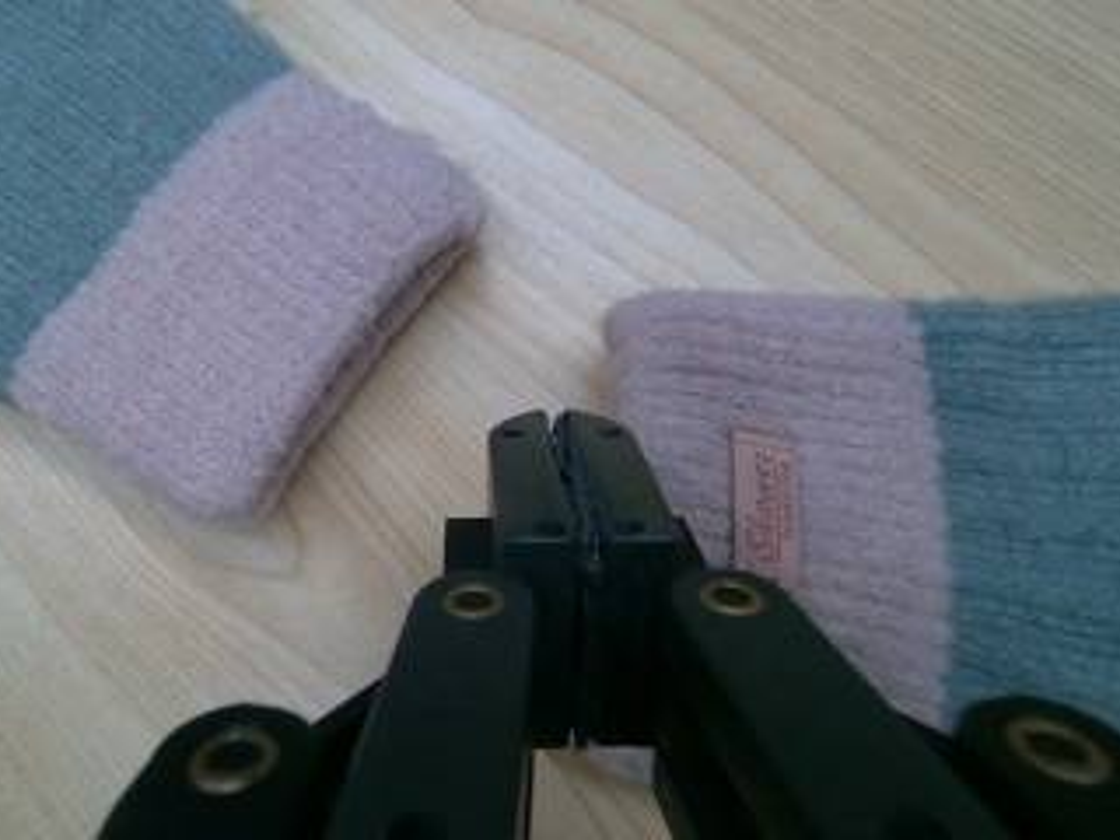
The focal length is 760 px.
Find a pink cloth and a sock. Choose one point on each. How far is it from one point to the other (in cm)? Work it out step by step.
Pink cloth: at (197, 358), depth ≈ 12.8 cm
Sock: at (1006, 432), depth ≈ 13.4 cm
Gap across the image ≈ 14.1 cm
Depth gap = 13.4 − 12.8 = 0.6 cm
Total distance = √(gap across the image² + depth gap²) = √(14.1² + 0.6²) = 14.1 cm
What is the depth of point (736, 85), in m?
0.160
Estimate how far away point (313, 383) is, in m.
0.127
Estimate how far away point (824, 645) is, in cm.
6.3
